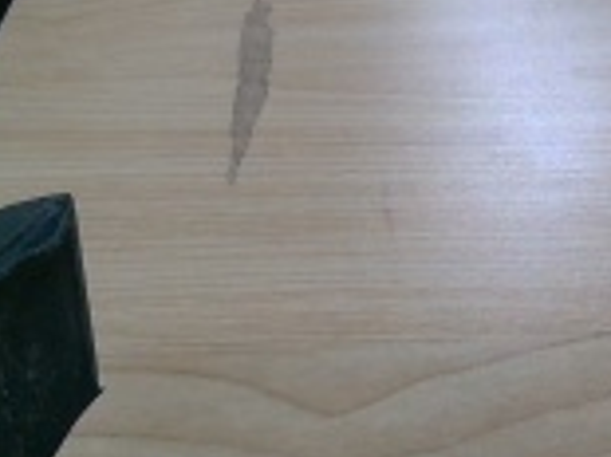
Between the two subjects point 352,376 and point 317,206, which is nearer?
point 352,376

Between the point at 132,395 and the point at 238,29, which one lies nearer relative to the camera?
the point at 132,395

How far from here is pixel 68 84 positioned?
23.8cm

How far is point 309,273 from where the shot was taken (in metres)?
0.178

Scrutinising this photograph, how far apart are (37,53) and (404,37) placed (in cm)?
10.4

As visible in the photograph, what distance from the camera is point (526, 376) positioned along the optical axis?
154 mm

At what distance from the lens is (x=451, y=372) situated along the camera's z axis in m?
0.156

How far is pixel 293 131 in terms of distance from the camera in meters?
0.215

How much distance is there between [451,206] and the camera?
0.625 feet

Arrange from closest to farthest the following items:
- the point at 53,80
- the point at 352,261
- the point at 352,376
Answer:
the point at 352,376 → the point at 352,261 → the point at 53,80

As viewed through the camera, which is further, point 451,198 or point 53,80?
point 53,80

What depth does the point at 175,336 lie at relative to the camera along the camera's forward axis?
0.553 feet

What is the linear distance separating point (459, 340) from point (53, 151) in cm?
11.2

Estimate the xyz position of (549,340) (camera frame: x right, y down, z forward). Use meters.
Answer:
(0.047, 0.021, 0.159)

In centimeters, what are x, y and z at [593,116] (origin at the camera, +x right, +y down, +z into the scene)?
(7.4, -2.9, 21.2)

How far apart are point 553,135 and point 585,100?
1.9 cm

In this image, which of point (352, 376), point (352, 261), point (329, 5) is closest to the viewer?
point (352, 376)

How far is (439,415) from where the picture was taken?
0.490 feet

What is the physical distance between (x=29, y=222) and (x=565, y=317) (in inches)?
4.30

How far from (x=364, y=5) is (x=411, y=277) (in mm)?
117

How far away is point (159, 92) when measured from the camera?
0.761 feet

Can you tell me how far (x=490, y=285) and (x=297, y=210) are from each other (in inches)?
1.87

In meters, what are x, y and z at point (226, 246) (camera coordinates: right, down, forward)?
(-0.016, 0.004, 0.186)
